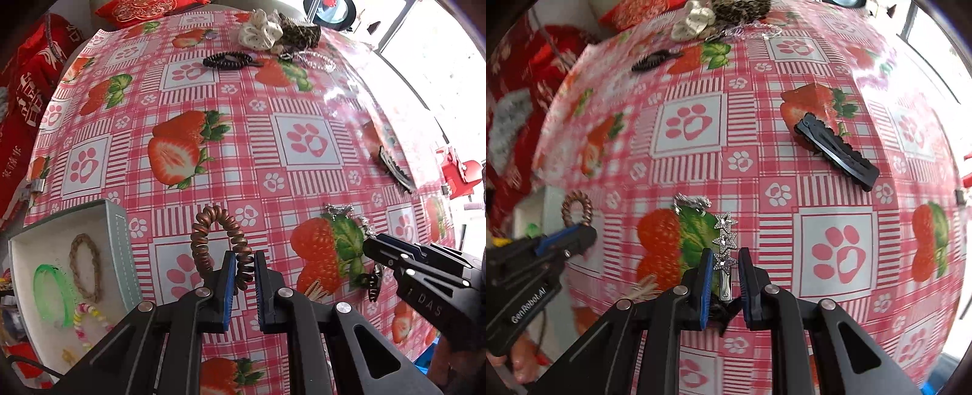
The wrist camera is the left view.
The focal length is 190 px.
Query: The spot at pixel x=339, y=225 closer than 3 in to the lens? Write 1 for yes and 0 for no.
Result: 0
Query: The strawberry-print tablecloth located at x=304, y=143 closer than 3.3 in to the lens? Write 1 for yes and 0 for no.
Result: 0
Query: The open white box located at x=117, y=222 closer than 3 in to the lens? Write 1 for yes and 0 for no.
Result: 0
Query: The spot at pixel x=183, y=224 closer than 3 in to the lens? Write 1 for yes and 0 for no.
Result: 0
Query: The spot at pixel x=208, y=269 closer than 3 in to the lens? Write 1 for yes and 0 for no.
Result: 0
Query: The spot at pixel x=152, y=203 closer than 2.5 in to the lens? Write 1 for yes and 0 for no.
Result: 0
